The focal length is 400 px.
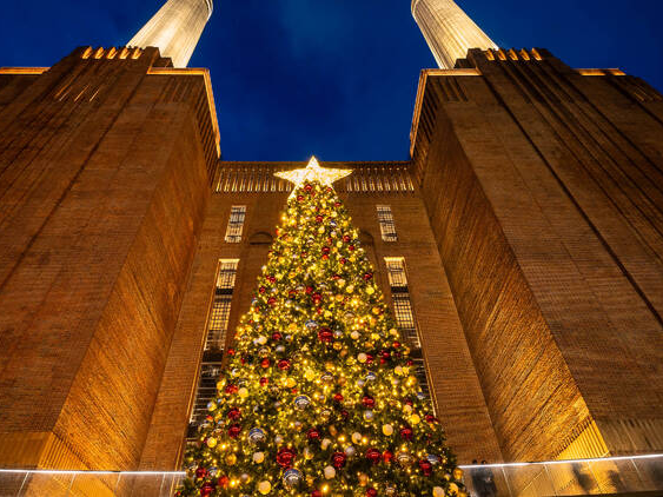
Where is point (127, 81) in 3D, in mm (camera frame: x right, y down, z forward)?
(-7516, -6131, 14395)

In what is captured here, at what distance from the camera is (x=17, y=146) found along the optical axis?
11353 mm

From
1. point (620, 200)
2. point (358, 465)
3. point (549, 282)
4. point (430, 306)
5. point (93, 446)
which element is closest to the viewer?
point (358, 465)

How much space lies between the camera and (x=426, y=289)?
539 inches

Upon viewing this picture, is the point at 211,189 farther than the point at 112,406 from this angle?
Yes

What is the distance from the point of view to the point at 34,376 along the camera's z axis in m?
6.92

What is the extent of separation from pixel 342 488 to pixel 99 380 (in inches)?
228

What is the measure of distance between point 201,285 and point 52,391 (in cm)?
679

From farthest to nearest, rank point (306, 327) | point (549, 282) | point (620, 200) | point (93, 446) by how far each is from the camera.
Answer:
point (620, 200) → point (549, 282) → point (93, 446) → point (306, 327)

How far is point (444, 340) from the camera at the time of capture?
12.4 meters

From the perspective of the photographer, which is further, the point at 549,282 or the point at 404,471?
the point at 549,282

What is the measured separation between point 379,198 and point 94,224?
10.8 meters

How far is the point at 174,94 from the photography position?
14.0 m

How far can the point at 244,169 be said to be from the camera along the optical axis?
58.1 feet

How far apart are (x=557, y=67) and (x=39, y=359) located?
64.6ft

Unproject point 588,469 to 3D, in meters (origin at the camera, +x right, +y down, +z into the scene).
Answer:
(3.90, 3.37, 6.26)

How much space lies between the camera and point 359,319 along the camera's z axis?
254 inches

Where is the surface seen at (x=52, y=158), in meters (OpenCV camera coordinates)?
(-8.02, -2.58, 11.12)

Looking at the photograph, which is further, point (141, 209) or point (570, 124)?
point (570, 124)

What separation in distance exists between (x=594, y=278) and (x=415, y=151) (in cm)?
994

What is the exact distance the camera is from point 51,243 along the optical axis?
915cm

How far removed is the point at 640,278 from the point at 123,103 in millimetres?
15615

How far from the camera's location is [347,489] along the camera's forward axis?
484cm
